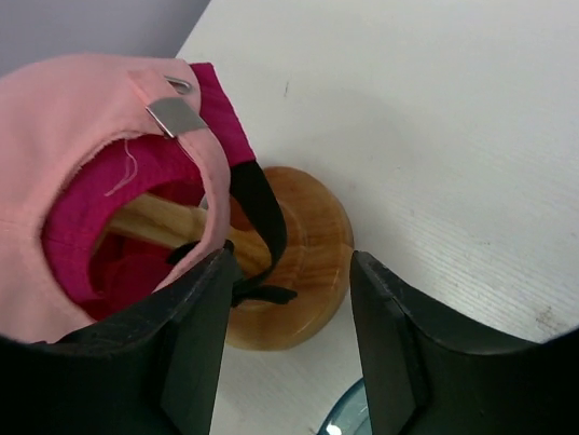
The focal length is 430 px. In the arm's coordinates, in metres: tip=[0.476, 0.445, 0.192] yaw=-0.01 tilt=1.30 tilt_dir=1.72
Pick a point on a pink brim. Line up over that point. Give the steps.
Pink brim: at (46, 148)
Going straight down, the gripper lands at: (417, 311)
Gap right in the image ≈ -0.075 m
Gap up in the image ≈ 0.039 m
Image right, in the arm's axes = (cos(yaw), sin(yaw)) = (cos(-0.01), sin(-0.01)) = (1.000, -0.010)
Image up, in the arm's axes = (-sin(yaw), cos(yaw)) = (0.010, 1.000)
Move = gap right · image right + gap up · image up = -0.075 · (1.000, -0.010) + 0.039 · (0.010, 1.000) = (-0.075, 0.040) m
Target = tip + move = (0.476, 0.445) + (-0.075, 0.040) = (0.401, 0.485) m
Length of the move = √((-0.075)² + 0.040²) = 0.085 m
Lined up before the move (within 0.02 m)? 0.085 ≥ 0.02, so no
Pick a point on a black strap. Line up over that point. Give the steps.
Black strap: at (262, 202)
Going straight down, the gripper lands at: (417, 311)
Gap right in the image ≈ -0.030 m
Gap up in the image ≈ 0.036 m
Image right, in the arm's axes = (cos(yaw), sin(yaw)) = (cos(-0.01), sin(-0.01)) = (1.000, -0.010)
Image up, in the arm's axes = (-sin(yaw), cos(yaw)) = (0.010, 1.000)
Move = gap right · image right + gap up · image up = -0.030 · (1.000, -0.010) + 0.036 · (0.010, 1.000) = (-0.030, 0.036) m
Target = tip + move = (0.476, 0.445) + (-0.030, 0.036) = (0.446, 0.481) m
Length of the move = √((-0.030)² + 0.036²) = 0.047 m
Lined up before the move (within 0.02 m)? 0.047 ≥ 0.02, so no
